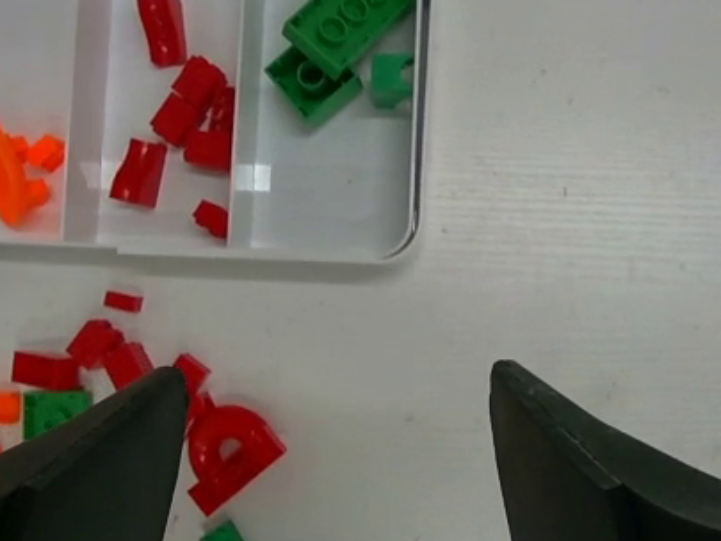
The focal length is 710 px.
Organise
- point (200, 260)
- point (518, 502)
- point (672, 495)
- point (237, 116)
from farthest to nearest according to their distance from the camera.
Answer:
point (200, 260) > point (237, 116) > point (518, 502) > point (672, 495)

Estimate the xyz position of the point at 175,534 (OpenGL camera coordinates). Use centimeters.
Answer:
(-9.1, -13.1, -34.3)

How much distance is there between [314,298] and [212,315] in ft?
0.169

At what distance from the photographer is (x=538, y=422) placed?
4.21 inches

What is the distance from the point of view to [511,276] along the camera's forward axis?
1.094 ft

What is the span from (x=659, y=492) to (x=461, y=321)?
0.257 m

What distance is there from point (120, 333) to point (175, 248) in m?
0.059

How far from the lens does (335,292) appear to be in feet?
1.122

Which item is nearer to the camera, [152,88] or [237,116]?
[237,116]

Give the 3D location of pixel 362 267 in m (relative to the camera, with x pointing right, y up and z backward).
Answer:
(0.001, 0.001, -0.341)

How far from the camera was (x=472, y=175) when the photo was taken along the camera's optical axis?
338 mm

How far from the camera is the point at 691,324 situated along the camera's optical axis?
32.3 centimetres

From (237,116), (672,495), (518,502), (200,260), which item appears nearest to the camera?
(672,495)

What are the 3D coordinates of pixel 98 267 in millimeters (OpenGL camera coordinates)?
(-132, 1, -356)

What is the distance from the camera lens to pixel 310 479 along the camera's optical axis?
1.108 ft

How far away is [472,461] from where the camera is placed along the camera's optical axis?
33.0cm

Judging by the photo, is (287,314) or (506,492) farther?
(287,314)

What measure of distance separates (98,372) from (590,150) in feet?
0.866

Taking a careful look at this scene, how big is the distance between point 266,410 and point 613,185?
0.648 feet

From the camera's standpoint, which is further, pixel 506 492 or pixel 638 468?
pixel 506 492

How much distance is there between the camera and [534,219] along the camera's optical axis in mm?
334

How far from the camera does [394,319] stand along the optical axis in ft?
1.109

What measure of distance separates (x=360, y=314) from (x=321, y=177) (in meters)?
0.069
